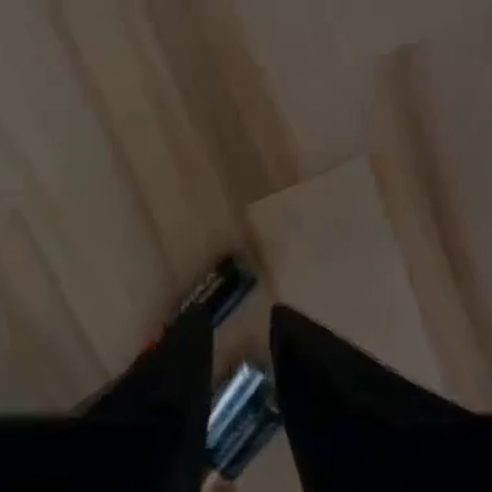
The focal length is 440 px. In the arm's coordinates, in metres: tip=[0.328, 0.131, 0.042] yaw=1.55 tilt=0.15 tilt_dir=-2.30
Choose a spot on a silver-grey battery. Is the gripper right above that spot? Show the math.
Silver-grey battery: at (243, 418)
Where the gripper would land: (247, 278)
Offset right in the image ≈ 0.000 m
Offset up in the image ≈ -0.055 m
Image right, in the arm's axes = (cos(yaw), sin(yaw)) = (cos(1.55), sin(1.55)) = (0.021, 1.000)
Image up, in the arm's axes = (-sin(yaw), cos(yaw)) = (-1.000, 0.021)
Move = offset right * image right + offset up * image up = 0.000 * (0.021, 1.000) + (-0.055) * (-1.000, 0.021) = (0.055, -0.001) m
Target = tip + move = (0.328, 0.131) + (0.055, -0.001) = (0.383, 0.130) m
Distance to move = sqrt(0.055^2 + (-0.001)^2) = 0.055 m
Lined up (within 0.02 m)? 0.055 >= 0.02, so no
